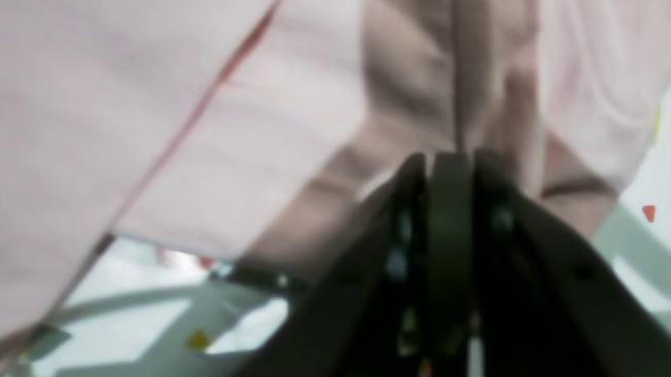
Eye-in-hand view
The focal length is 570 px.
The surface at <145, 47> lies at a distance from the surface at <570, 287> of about 9.4 centimetres.
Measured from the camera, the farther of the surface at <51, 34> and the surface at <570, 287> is the surface at <51, 34>.
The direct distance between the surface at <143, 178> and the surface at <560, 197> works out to 8.8 centimetres.
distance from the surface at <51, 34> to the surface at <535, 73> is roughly 9.6 centimetres
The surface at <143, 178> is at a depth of 12.6 centimetres.
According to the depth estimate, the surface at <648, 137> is 12.0 centimetres from the camera.
